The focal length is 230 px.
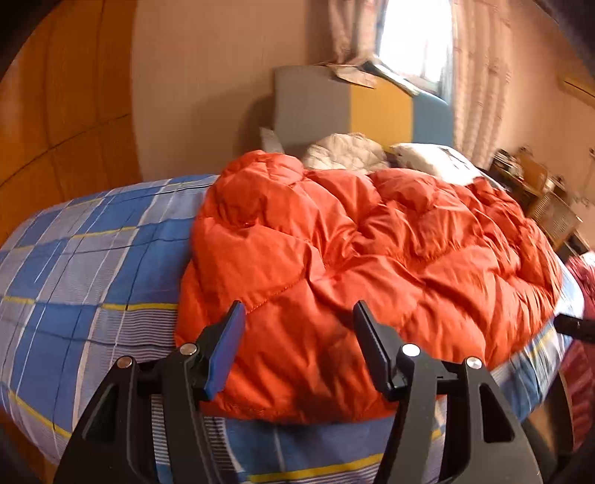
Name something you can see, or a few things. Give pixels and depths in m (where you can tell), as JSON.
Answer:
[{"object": "blue plaid sheet", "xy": [82, 268]}, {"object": "orange puffer jacket", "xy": [353, 242]}, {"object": "whitish quilted garment", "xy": [346, 151], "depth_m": 0.831}, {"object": "pillow", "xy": [435, 160], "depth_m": 0.758}]

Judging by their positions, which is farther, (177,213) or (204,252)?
(177,213)

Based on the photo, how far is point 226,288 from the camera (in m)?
0.13

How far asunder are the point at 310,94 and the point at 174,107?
2.715 ft

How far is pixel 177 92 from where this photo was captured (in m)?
0.98

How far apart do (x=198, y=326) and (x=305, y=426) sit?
0.308 ft

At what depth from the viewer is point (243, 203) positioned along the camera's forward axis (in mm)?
162

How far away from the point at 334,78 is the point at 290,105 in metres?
0.27

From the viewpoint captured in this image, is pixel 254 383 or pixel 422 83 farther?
pixel 422 83

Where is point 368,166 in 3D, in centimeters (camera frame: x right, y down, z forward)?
(29.3, -34.6, 87.4)

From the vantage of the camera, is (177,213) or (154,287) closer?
(154,287)

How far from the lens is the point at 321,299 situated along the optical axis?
0.13 metres

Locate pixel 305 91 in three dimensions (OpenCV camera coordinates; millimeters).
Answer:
(37, -725, 865)

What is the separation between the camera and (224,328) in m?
0.09

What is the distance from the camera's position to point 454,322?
0.11 meters

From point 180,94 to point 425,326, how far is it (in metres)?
1.51

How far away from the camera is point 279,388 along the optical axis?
104 mm

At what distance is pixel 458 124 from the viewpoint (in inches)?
41.01
